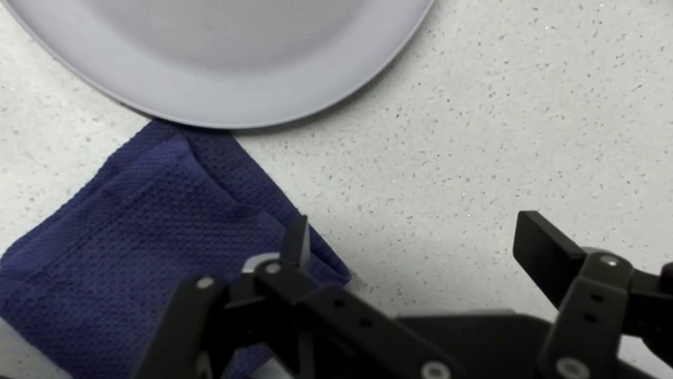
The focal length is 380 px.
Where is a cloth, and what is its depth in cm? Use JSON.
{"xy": [132, 258], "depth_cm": 25.4}
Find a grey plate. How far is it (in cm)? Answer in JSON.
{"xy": [236, 89], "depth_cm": 23.6}
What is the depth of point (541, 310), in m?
0.316
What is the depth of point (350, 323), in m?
0.082
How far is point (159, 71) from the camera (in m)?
0.229
